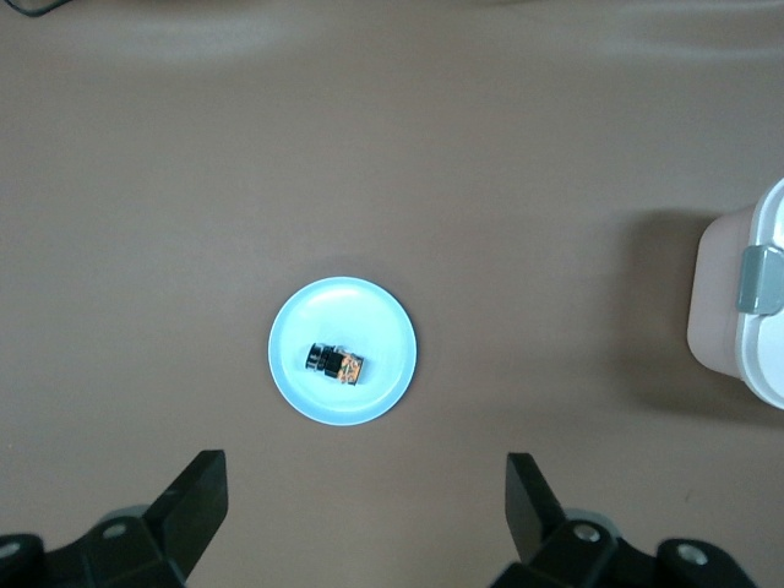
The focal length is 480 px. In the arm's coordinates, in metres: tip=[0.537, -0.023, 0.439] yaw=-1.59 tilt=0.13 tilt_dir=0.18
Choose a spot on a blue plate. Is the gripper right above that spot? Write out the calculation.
Blue plate: pixel (349, 312)
Spot straight below the gripper: (398, 363)
Offset right in the image ~ -0.061 m
Offset up in the image ~ 0.065 m
Image right, in the arm's axes = (cos(yaw), sin(yaw)) = (cos(-1.59), sin(-1.59)) = (-0.019, -1.000)
Image up, in the arm's axes = (-sin(yaw), cos(yaw)) = (1.000, -0.019)
Move = offset right * image right + offset up * image up = -0.061 * (-0.019, -1.000) + 0.065 * (1.000, -0.019) = (0.066, 0.060) m
Target = tip + move = (0.537, -0.023) + (0.066, 0.060) = (0.603, 0.037) m
Length of the move = sqrt(0.066**2 + 0.060**2) = 0.089 m
Lined up (within 0.02 m)? 0.089 >= 0.02, so no
